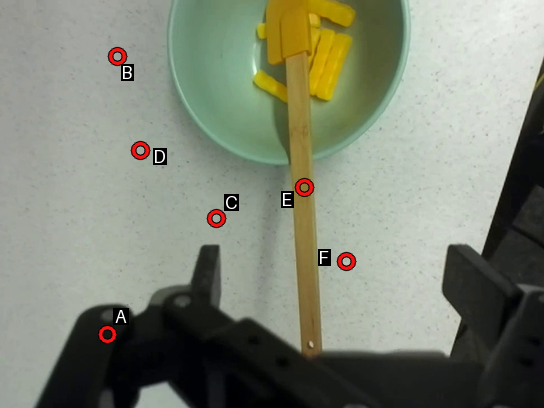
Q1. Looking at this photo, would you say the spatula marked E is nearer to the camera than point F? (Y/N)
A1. Y

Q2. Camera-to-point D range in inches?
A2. about 16.2 inches

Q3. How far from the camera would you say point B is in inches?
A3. about 15.3 inches

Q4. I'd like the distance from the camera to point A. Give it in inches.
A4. about 3.9 inches

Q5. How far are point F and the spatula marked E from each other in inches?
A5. about 4.9 inches

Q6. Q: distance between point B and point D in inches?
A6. about 3.6 inches

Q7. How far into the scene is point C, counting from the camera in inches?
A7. about 16.4 inches

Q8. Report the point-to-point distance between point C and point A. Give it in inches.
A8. about 12.6 inches

